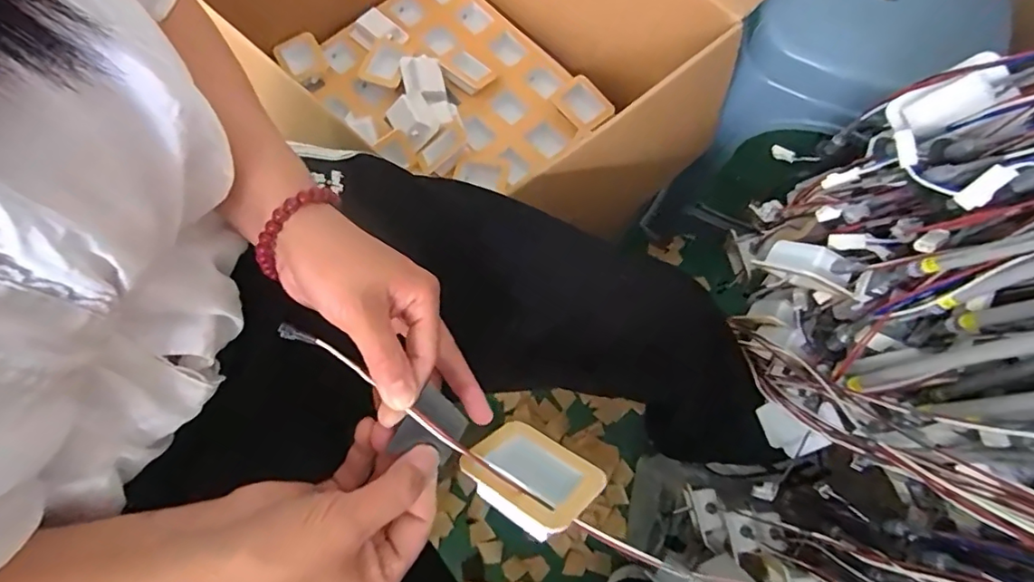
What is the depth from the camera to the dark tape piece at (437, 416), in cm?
29.3
